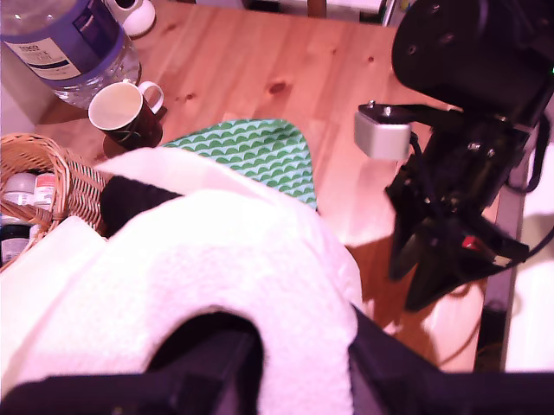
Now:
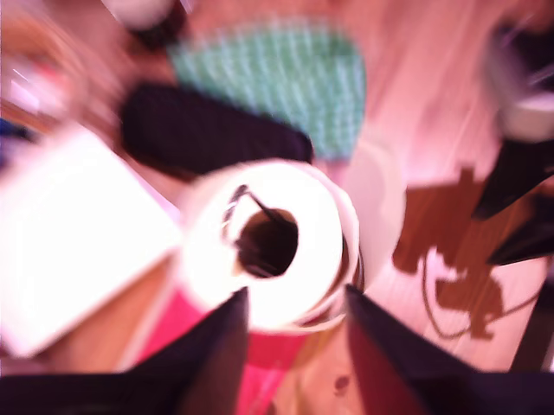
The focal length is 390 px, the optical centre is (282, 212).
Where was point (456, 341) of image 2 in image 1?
hidden
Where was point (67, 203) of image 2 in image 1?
[58, 285]
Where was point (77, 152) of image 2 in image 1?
[66, 238]
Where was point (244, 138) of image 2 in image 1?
hidden
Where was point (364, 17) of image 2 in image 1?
[302, 107]
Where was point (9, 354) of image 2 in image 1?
out of view
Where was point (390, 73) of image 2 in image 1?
[329, 147]
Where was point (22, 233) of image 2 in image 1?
[16, 316]
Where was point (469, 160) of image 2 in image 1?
hidden
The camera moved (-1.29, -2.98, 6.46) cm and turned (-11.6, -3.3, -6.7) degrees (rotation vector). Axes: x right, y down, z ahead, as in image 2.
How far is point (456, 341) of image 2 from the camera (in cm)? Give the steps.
Same point in image 1: hidden, so can't triangulate
Estimated depth ≈ 40.4 cm
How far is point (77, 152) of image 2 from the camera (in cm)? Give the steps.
Same point in image 1: (66, 238)
Lens distortion: small
Corrected for the turn = (66, 238) rotated by (11.6, 3.3, 6.7) degrees = (95, 135)
Shift in x = 95 − 77 = 18 px
Pixels from centre = 95 − 282 = -187 px
Depth = (focal length × move right − pixels from centre × move ahead) ÷ shift = (390 × (-1.29) − (-187) × 6.46) ÷ 18 = (-503.1 − (-1208.02)) ÷ 18 = 704.92 ÷ 18 = 39.2 cm
